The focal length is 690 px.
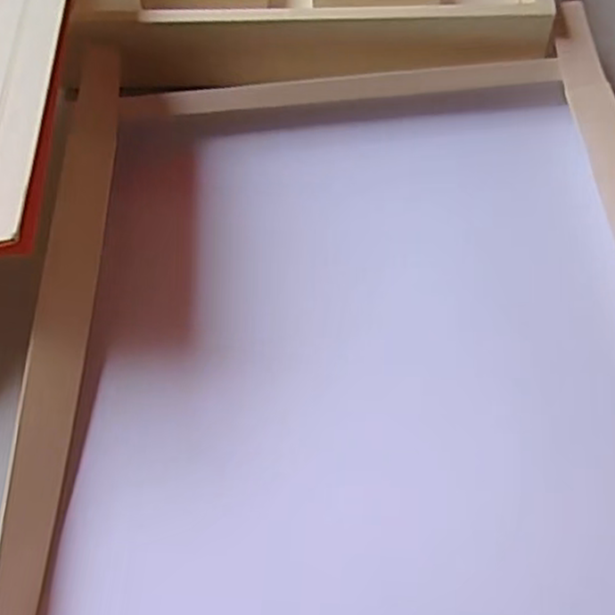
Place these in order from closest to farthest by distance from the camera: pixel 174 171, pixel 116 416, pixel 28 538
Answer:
1. pixel 28 538
2. pixel 116 416
3. pixel 174 171

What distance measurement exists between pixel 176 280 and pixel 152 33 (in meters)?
0.17

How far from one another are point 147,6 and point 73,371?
0.26 metres

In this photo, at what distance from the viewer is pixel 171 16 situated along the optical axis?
46.7 centimetres

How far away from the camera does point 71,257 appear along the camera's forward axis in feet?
1.34

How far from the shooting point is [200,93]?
469 millimetres

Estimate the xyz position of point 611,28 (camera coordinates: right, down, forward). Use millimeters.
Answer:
(220, -202, 493)

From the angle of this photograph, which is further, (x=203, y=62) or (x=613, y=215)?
(x=203, y=62)

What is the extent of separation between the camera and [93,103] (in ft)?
1.49

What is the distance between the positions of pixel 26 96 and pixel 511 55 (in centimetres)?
30.5

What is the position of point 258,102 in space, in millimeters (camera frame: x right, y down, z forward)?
(-33, -139, 473)

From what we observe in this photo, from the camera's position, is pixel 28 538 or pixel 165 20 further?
pixel 165 20

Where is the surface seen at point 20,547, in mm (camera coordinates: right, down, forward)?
(-134, 113, 328)

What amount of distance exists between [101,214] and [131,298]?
0.06 m

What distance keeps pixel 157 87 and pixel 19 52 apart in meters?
0.11

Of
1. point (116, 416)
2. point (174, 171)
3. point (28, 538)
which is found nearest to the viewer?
point (28, 538)

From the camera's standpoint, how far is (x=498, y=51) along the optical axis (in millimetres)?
465

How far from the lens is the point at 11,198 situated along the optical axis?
1.042 feet

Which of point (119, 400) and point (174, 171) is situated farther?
point (174, 171)

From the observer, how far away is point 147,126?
457mm

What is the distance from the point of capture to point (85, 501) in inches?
14.28

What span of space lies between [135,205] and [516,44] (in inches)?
10.74

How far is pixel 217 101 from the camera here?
46.9 cm
